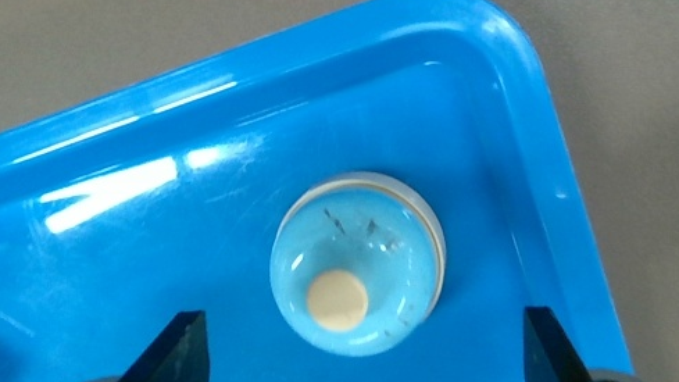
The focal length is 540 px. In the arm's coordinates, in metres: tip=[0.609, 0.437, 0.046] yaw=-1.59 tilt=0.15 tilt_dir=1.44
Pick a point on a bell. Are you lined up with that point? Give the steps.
Bell: pixel (357, 263)
Where the gripper would land: (369, 308)
Offset right in the picture ≈ -0.004 m
Offset up in the picture ≈ 0.013 m
Picture right, in the arm's axes = (cos(yaw), sin(yaw)) = (cos(-1.59), sin(-1.59)) = (-0.019, -1.000)
Picture up, in the arm's axes = (-sin(yaw), cos(yaw)) = (1.000, -0.019)
Move = offset right × picture right + offset up × picture up = -0.004 × (-0.019, -1.000) + 0.013 × (1.000, -0.019) = (0.013, 0.004) m
Target = tip + move = (0.609, 0.437) + (0.013, 0.004) = (0.622, 0.441) m
Distance to move = √(0.013² + 0.004²) = 0.014 m
Lined up (within 0.02 m)? 0.014 < 0.02, so yes
